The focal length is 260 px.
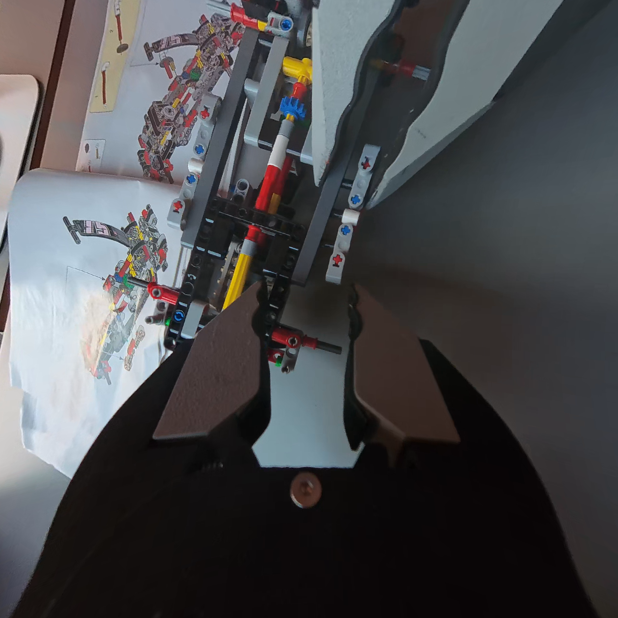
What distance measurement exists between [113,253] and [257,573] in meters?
0.25

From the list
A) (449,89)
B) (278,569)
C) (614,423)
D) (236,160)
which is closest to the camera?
(278,569)

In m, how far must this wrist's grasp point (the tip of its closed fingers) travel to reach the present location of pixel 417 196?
0.09

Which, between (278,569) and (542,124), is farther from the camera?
(542,124)

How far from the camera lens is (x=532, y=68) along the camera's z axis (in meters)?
0.08

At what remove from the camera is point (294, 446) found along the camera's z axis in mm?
179

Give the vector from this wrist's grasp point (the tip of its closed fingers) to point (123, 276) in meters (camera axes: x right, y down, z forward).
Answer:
(-0.153, -0.012, 0.061)

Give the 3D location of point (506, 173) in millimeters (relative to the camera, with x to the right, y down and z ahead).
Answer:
(112, -77, 147)

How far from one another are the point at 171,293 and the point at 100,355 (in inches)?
5.60

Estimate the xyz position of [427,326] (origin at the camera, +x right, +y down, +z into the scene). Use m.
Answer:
(0.071, 0.011, 0.156)

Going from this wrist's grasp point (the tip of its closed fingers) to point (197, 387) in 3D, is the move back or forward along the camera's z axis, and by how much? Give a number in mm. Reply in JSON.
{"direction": "back", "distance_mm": 77}

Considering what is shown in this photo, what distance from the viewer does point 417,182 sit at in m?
0.16

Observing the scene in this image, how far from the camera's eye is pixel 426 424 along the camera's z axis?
65mm

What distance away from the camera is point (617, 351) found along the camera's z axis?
0.419 ft

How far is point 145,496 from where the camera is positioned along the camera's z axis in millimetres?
52

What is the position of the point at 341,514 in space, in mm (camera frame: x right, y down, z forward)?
(6, 37, 47)

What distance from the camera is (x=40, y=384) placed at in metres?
0.26

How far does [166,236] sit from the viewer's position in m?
0.20

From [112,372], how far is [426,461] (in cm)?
25.7

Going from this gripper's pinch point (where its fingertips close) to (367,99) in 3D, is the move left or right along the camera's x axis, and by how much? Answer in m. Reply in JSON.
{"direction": "right", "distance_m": 0.030}

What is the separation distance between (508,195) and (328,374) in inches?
5.89

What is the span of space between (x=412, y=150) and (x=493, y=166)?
7.5 cm

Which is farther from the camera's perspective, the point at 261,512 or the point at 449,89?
the point at 449,89

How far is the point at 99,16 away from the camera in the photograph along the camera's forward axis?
0.27 meters

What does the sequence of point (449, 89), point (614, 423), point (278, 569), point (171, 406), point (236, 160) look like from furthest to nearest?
point (236, 160), point (614, 423), point (449, 89), point (171, 406), point (278, 569)

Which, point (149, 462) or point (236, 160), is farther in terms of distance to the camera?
point (236, 160)

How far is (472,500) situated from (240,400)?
5.6 centimetres
